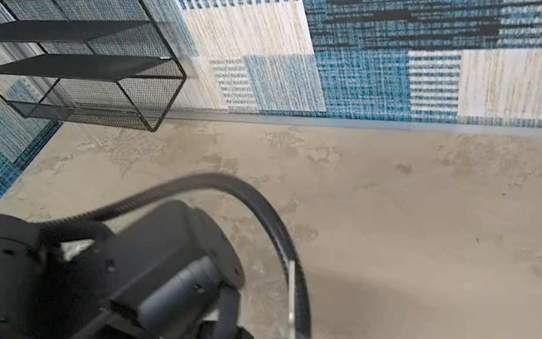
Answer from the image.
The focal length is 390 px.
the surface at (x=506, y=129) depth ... 54.0 centimeters
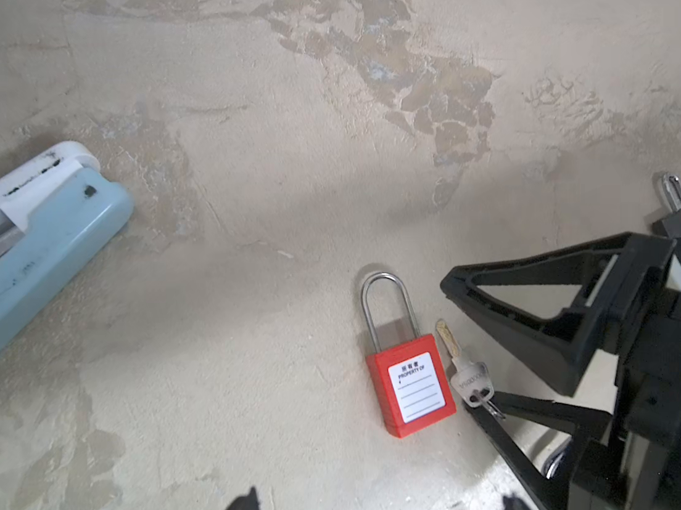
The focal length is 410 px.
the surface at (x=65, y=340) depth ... 21.6 centimeters
